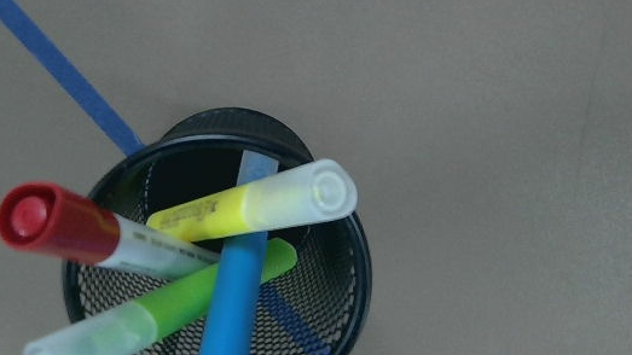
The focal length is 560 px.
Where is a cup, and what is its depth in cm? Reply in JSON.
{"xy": [351, 278], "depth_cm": 17.1}
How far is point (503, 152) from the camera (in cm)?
25.2
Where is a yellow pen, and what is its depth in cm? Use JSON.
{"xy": [261, 205], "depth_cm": 15.8}
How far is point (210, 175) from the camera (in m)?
0.244
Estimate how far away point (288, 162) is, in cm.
16.0
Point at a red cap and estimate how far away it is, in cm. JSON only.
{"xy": [56, 222], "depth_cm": 12.2}
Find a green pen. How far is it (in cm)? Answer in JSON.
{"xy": [144, 325], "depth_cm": 16.4}
